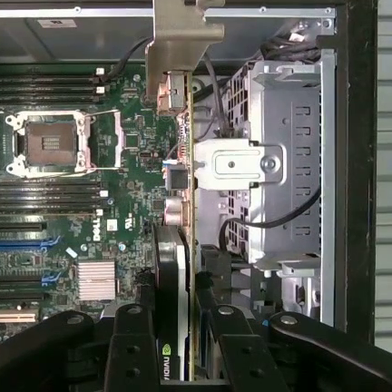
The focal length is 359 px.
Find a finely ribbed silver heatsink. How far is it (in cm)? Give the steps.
Location: (94, 280)
Edges: (96, 261), (98, 300)
Span in the image = √((98 - 96)² + (300 - 261)²) = 39 px
Actual span ≈ 4.6 cm
Depth = focal length × actual span / span in the image = 359 × 4.6 / 39 = 42.3 cm
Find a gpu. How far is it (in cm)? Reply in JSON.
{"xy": [170, 273], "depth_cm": 13.6}
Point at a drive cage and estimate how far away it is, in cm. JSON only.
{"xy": [287, 165], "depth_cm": 33.8}
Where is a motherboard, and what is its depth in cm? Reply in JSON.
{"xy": [100, 201], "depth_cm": 41.1}
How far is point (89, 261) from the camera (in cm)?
40.9
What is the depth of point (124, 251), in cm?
41.5
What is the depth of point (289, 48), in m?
0.313
